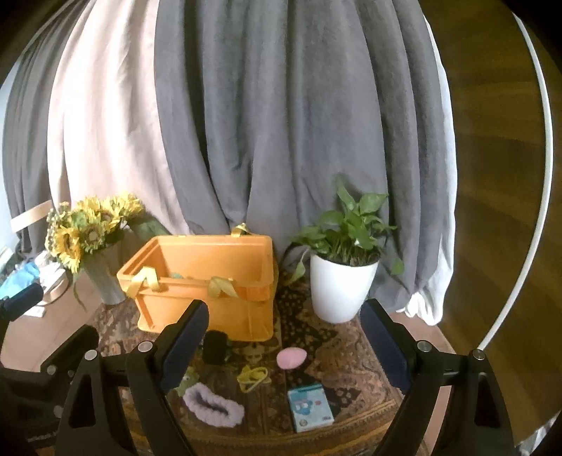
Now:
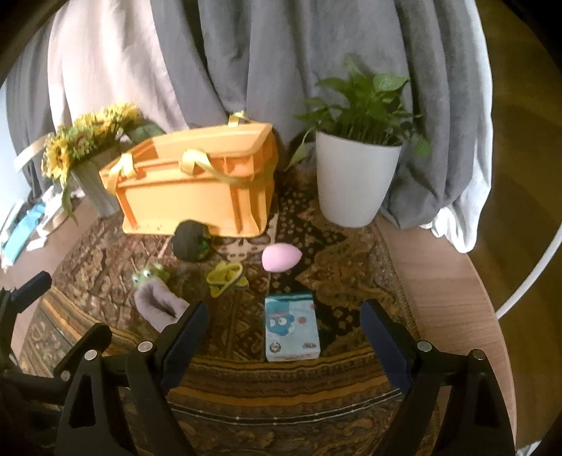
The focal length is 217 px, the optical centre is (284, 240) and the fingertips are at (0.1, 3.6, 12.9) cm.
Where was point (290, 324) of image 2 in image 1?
[310, 406]
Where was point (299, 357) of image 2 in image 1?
[319, 426]
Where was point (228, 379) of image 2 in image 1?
[270, 448]
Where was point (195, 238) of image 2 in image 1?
[221, 347]
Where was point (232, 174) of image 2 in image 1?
[251, 299]
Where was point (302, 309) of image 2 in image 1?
[317, 395]
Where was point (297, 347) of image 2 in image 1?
[318, 420]
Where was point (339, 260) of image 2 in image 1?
[334, 352]
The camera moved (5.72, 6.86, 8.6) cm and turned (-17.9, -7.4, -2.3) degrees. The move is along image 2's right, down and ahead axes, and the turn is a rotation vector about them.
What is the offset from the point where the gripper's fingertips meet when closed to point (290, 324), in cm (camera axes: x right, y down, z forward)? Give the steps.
Same point in image 1: (310, 406)
Lens distortion: too large to triangulate
Estimated depth ~ 20.4 cm
Right of the camera ~ 0.6 cm
Down from the camera ~ 8.3 cm
Offset = (right, down, depth) - fingertips = (0.6, 8.3, 20.4) - (0.1, 3.6, 12.9) = (0.5, 4.7, 7.5) cm
Between the fingers? no
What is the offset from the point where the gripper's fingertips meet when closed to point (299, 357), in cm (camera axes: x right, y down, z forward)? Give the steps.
Same point in image 1: (319, 426)
Lens distortion: too large to triangulate
Estimated depth ~ 19.0 cm
Right of the camera ~ 1.4 cm
Down from the camera ~ 11.4 cm
Offset = (right, down, depth) - fingertips = (1.4, 11.4, 19.0) - (0.1, 3.6, 12.9) = (1.3, 7.8, 6.1) cm
Between the fingers? no
